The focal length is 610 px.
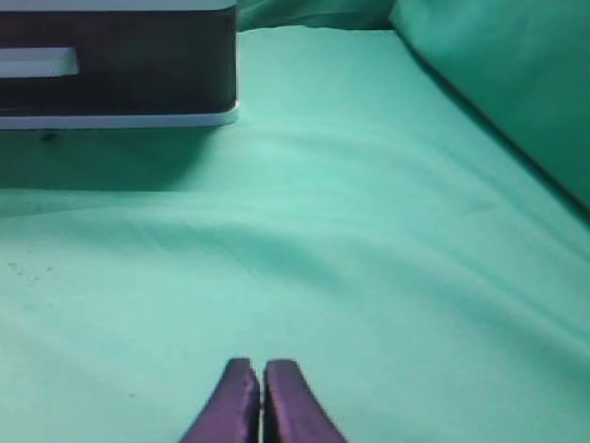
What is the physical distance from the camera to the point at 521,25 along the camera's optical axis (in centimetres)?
41.8

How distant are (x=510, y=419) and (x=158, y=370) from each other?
156 mm

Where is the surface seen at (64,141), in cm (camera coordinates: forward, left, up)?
(45.0, 17.1, 6.0)

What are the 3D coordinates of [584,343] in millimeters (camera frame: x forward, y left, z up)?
(306, -138, -58)

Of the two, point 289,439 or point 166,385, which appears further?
point 166,385

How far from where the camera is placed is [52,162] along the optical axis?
1.396 feet

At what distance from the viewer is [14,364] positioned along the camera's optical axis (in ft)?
0.926

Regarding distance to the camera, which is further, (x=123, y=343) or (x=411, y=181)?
(x=411, y=181)

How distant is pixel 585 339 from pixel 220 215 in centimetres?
21.1

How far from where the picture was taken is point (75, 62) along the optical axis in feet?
1.418

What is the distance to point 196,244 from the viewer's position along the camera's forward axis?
1.177ft

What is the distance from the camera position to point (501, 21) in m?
0.443

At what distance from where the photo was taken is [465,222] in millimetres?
385

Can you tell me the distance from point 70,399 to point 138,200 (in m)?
0.156

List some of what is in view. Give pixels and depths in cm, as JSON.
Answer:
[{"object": "wall", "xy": [536, 79], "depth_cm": 40.7}]

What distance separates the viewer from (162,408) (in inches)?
10.49

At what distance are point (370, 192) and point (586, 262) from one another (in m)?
0.132

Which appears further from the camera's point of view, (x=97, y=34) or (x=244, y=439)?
(x=97, y=34)
